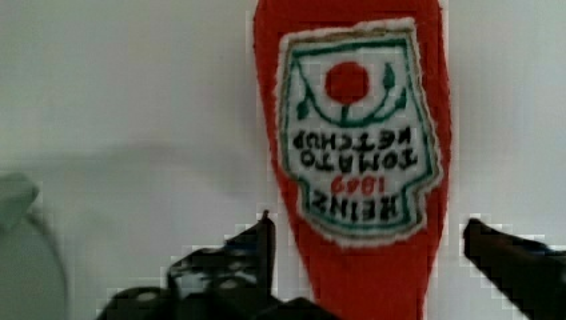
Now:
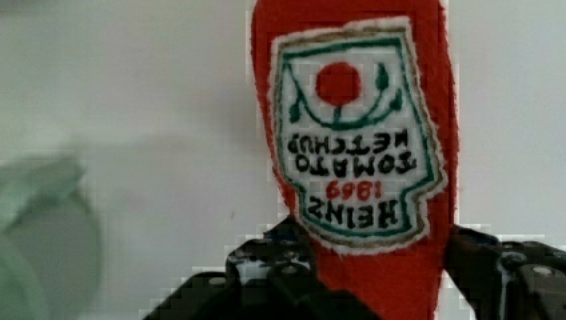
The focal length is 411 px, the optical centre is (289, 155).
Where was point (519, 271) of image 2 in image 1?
on the gripper
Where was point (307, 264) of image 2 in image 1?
on the gripper
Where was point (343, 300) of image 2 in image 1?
on the gripper
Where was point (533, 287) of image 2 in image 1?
on the gripper
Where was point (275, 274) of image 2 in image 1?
on the gripper
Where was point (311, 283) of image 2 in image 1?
on the gripper
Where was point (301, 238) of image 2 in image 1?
on the gripper
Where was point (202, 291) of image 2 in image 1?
on the gripper
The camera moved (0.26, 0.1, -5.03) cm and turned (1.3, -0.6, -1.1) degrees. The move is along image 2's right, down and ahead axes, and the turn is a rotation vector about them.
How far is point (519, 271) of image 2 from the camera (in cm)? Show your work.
Same point in image 1: it moves with the camera, so can't triangulate
Estimated depth ≈ 11.2 cm
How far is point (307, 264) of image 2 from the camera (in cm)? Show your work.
Same point in image 1: it moves with the camera, so can't triangulate
Estimated depth ≈ 11.7 cm
